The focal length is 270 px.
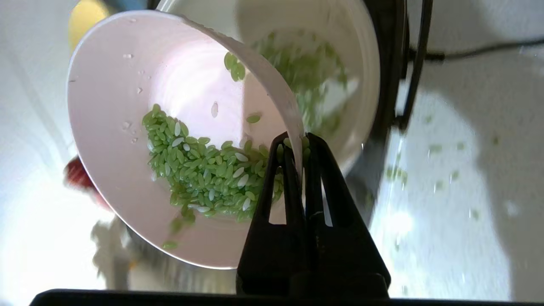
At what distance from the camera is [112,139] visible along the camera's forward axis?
17.9 cm

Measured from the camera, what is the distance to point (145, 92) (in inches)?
6.97

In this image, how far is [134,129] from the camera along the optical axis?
18.6cm

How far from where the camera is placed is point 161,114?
18.5 centimetres

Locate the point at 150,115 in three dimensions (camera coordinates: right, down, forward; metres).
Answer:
(-0.083, -0.026, 0.185)

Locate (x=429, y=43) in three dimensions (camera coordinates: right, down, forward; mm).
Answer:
(183, -128, 319)

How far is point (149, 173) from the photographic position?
0.628ft

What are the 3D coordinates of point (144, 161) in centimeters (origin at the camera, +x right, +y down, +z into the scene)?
(-9.0, 0.6, 19.1)

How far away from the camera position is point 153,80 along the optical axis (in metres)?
0.174

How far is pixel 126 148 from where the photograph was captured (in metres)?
0.186

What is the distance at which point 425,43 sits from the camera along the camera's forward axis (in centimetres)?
31.9

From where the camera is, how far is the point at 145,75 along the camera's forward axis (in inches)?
6.68
